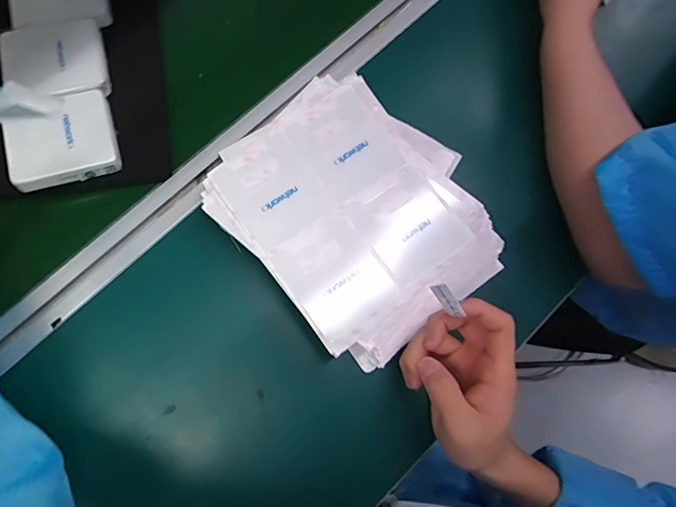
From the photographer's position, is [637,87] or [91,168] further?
[637,87]

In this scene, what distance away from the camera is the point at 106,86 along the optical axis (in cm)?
40.4

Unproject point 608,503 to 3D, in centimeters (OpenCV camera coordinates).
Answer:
(20.5, 19.3, 37.1)

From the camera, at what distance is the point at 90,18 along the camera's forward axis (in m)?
0.413

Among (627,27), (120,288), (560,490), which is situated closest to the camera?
(560,490)

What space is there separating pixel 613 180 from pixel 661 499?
0.256m

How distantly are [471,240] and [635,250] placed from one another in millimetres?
116

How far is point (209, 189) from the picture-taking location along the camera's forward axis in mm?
376

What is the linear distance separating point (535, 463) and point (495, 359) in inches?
4.20

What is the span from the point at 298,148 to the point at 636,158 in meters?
0.259

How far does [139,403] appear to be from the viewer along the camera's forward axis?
408 millimetres

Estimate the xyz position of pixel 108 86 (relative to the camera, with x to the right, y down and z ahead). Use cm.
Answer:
(-22.7, -16.6, 40.7)

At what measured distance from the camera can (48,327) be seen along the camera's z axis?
1.172 ft

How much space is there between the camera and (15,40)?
39.5cm

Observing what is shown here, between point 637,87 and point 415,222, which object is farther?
point 637,87

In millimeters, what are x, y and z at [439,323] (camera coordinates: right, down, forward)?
(76, 54, 354)

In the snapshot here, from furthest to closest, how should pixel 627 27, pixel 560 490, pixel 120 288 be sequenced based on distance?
1. pixel 627 27
2. pixel 120 288
3. pixel 560 490

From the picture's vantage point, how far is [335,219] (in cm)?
38.8

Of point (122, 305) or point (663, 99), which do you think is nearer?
point (122, 305)

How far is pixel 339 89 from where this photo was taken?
419 mm

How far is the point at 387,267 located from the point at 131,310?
25.5 centimetres

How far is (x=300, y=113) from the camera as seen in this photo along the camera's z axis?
16.06 inches

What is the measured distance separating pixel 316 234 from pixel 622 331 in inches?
18.94
